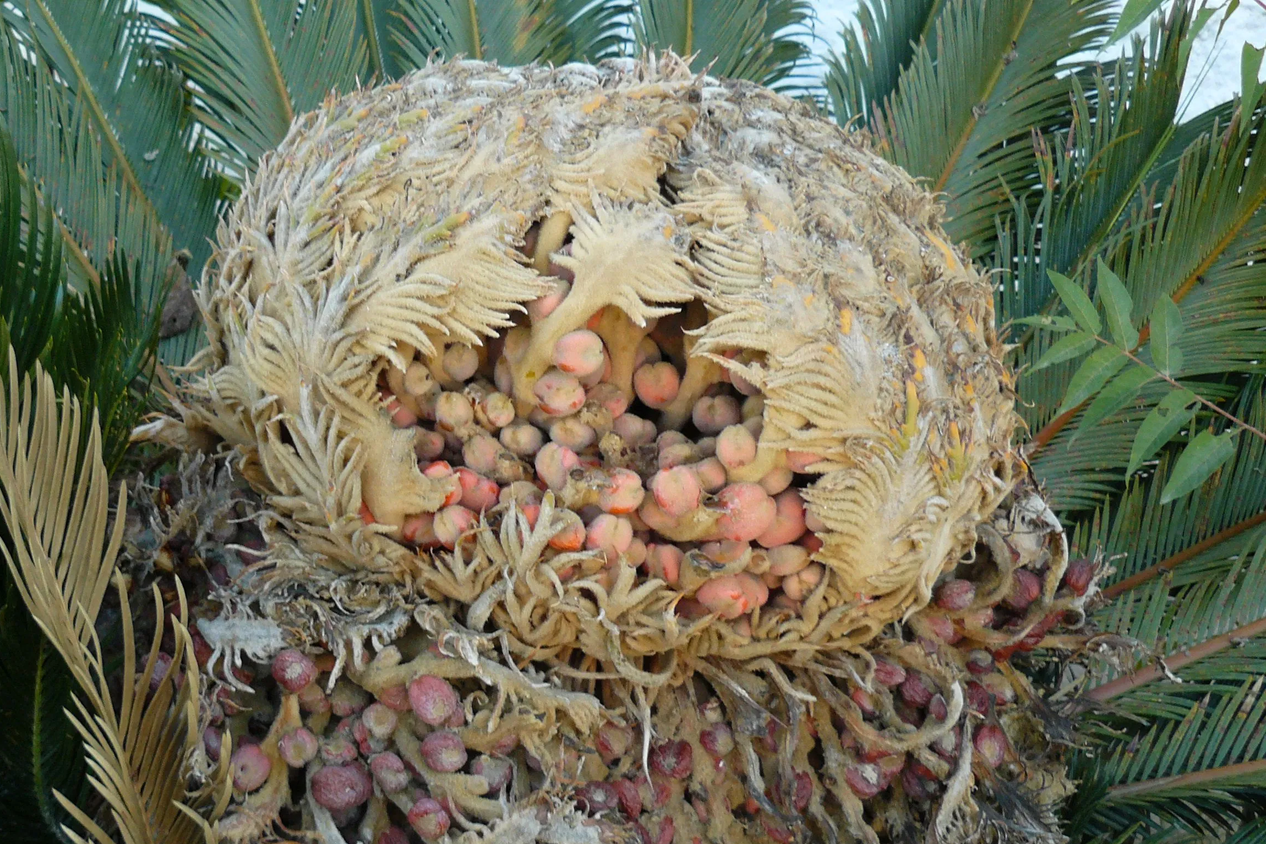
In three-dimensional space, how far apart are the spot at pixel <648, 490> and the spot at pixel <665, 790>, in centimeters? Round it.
Roughly 16 cm.
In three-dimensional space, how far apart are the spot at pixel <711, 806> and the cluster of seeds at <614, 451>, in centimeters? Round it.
Roughly 19 cm.
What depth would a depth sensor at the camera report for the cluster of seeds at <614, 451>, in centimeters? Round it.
Around 88 cm.
